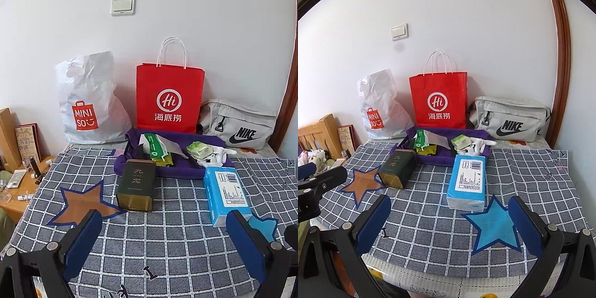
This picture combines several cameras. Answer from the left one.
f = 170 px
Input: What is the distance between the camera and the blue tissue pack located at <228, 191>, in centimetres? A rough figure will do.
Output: 38 centimetres
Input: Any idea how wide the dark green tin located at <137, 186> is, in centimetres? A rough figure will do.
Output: 8 centimetres
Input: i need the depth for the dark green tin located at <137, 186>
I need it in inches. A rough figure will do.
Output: 14 inches
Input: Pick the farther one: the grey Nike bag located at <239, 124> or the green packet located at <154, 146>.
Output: the grey Nike bag
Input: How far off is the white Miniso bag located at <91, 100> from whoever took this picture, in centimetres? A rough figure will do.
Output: 44 centimetres
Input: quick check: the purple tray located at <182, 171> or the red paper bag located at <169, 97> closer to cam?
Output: the purple tray
